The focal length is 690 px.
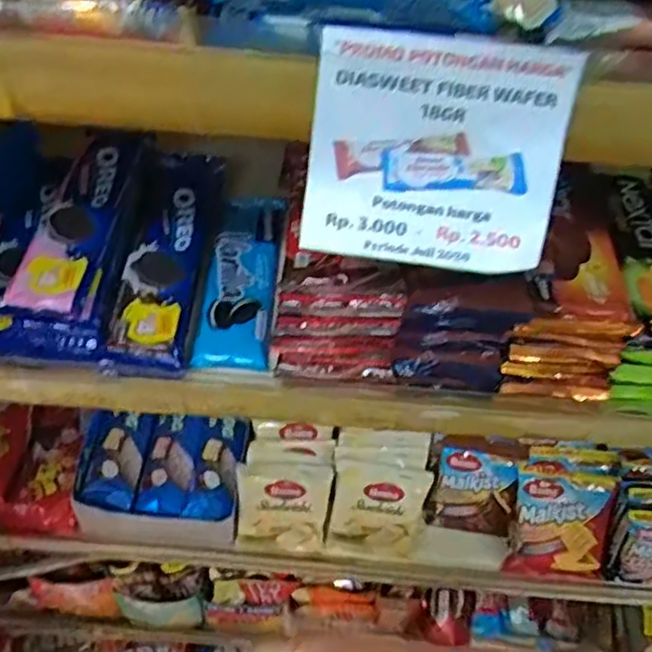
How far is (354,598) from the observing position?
0.766m

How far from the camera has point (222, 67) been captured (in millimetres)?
263

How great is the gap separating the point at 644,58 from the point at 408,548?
471mm

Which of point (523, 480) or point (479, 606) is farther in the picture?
point (479, 606)

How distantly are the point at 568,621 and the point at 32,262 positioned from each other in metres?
0.719

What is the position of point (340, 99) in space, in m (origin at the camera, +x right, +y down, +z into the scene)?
(0.005, -0.084, 0.256)

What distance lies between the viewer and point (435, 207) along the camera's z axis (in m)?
0.272

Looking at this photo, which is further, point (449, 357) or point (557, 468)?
point (557, 468)

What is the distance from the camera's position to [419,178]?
26.9 centimetres

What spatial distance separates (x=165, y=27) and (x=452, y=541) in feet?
2.026

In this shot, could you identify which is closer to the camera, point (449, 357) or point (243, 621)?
point (449, 357)

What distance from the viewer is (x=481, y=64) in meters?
0.249

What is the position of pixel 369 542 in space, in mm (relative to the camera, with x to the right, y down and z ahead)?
(39, 198, 630)

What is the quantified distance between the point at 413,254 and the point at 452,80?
0.067 meters

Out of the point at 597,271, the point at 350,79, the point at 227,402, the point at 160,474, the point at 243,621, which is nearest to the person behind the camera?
the point at 350,79

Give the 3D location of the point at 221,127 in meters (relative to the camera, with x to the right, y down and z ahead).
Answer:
(-0.042, -0.080, 0.278)

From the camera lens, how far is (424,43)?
0.245 meters

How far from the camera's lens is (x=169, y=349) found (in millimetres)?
409

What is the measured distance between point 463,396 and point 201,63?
0.824 ft

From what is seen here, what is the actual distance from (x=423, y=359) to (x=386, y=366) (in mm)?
23

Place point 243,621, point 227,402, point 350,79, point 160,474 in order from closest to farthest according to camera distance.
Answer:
point 350,79 < point 227,402 < point 160,474 < point 243,621

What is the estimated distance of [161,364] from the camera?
406 mm

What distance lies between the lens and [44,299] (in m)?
0.396
